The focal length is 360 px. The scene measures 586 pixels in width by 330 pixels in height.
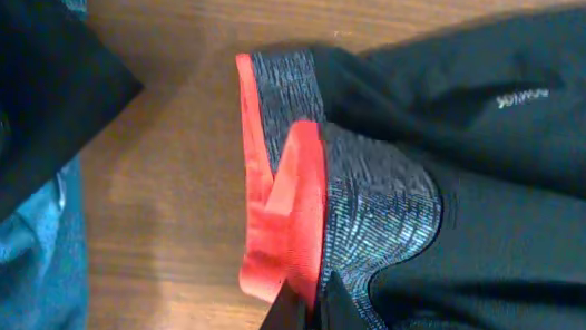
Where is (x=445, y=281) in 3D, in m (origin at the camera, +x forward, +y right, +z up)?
(0.216, 0.094, -0.072)

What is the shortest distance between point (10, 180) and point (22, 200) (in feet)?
0.040

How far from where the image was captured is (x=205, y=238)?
0.737 feet

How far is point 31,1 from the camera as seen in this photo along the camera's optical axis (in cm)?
18.2

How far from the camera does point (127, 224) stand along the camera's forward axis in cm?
22.5

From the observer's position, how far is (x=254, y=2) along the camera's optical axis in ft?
0.805

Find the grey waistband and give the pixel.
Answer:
[383,207]

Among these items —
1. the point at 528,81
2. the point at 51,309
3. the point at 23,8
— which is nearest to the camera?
the point at 23,8

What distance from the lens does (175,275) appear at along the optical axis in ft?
0.726

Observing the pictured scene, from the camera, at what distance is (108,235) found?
224 millimetres

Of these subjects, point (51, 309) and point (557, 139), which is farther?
point (557, 139)

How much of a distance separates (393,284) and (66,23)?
0.226m

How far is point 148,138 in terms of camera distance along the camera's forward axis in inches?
9.14

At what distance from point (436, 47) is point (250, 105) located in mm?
137

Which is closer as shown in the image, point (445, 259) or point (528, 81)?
point (445, 259)

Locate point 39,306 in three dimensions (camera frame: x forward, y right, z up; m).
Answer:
(0.190, -0.127, -0.071)

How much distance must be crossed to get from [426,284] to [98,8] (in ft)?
0.899

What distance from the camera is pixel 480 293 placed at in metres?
0.220
